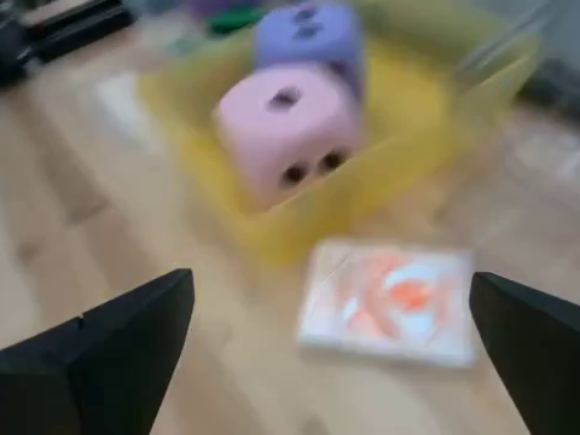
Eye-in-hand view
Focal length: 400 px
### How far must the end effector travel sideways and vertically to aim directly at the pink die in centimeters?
1.8 cm to the left and 3.1 cm up should do it.

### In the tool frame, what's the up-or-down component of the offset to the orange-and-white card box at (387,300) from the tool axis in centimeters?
Jog 6.6 cm down.

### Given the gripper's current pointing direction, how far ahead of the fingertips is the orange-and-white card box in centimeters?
That'd be 9.7 cm.

